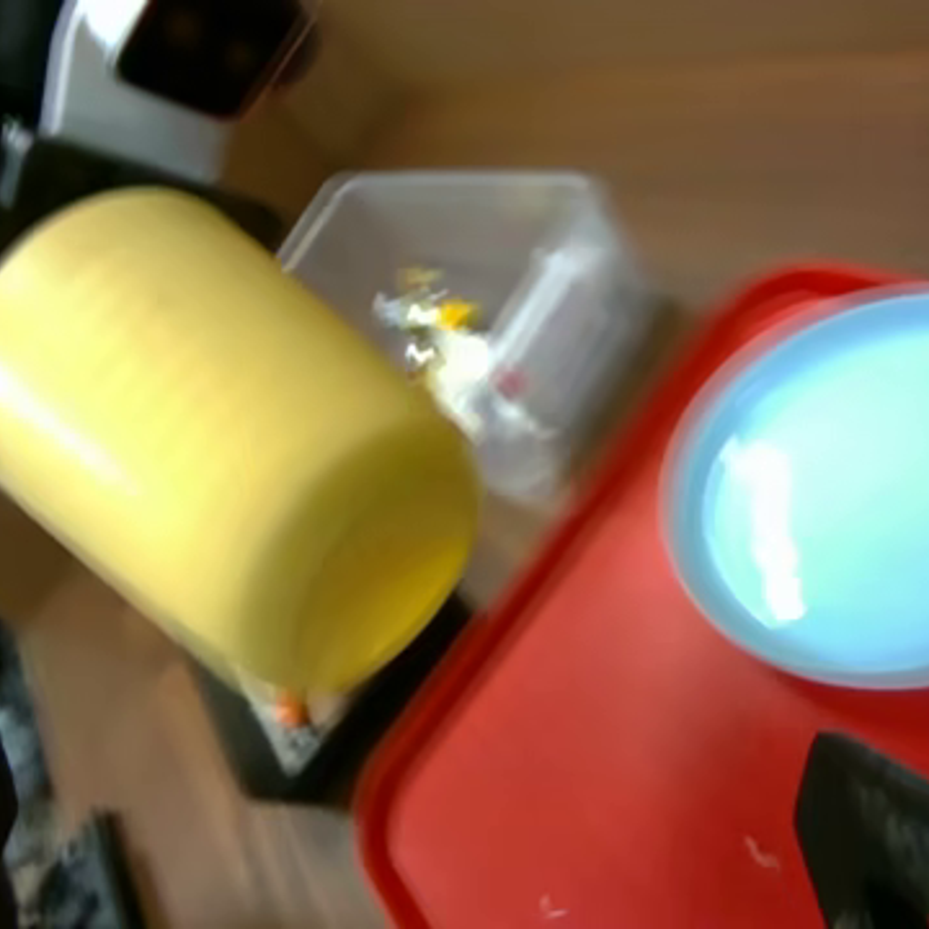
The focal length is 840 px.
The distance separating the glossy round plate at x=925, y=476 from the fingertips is 344 millimeters.
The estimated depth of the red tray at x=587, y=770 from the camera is 403 millimeters.
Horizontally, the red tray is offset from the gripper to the right.
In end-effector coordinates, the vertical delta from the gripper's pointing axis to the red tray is 232 millimeters down.
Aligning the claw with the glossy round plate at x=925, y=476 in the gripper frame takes 223 millimeters right and 81 millimeters down.
